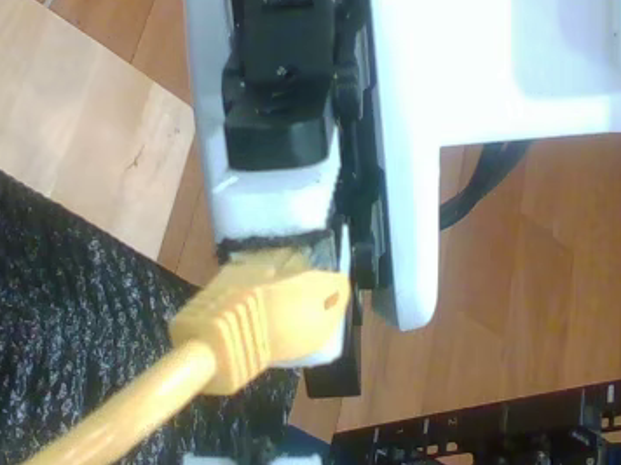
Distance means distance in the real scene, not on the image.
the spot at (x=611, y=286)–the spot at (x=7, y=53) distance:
88 inches
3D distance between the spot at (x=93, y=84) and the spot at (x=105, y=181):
3 inches
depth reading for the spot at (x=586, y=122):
11 inches
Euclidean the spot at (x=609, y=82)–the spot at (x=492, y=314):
83 inches
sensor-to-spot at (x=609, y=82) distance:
11 inches
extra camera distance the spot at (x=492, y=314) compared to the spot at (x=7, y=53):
64 inches
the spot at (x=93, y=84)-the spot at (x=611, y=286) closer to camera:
the spot at (x=93, y=84)
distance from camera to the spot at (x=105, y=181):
29 inches
